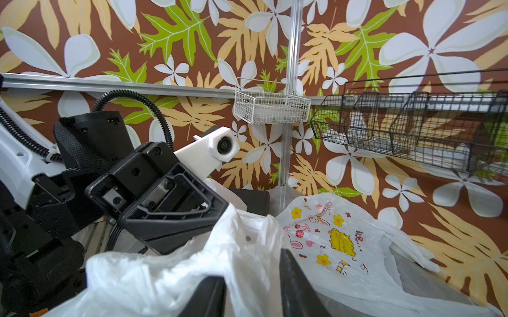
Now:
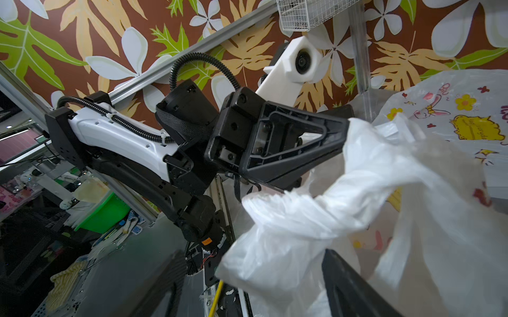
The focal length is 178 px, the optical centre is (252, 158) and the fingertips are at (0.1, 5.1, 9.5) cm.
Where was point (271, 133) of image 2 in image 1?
[170, 191]
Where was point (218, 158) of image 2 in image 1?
[101, 197]
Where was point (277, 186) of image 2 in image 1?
[155, 248]
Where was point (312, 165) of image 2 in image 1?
[191, 234]
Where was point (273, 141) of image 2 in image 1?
[169, 200]
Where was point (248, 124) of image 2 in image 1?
[153, 175]
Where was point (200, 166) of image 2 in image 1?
[82, 201]
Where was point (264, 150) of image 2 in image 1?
[155, 206]
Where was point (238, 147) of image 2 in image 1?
[131, 193]
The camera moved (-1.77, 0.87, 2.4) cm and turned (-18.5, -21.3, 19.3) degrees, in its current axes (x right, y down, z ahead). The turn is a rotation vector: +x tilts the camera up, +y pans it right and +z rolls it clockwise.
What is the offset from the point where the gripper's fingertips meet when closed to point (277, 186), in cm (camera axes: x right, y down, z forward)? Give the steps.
Same point in image 1: (155, 248)
Lens distortion: small, but non-square pixels can throw off triangulation
Depth: about 15.7 cm
Right of the camera: about 2.2 cm
Down from the camera: about 2.3 cm
From the fingertips = (right, down, depth) - fingertips = (2.2, 2.3, 15.7) - (0.1, 5.1, 9.5) = (2.1, -2.8, 6.2) cm
Between the fingers? no
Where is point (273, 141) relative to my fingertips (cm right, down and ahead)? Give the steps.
Same point in image 1: (169, 200)
Lens distortion: small, but non-square pixels can throw off triangulation
Depth: about 15.3 cm
Right of the camera: about 1.8 cm
Down from the camera: about -1.3 cm
From the fingertips = (right, down, depth) - fingertips = (1.8, -1.3, 15.3) - (0.1, 5.1, 9.5) = (1.7, -6.4, 5.8) cm
Between the fingers? no
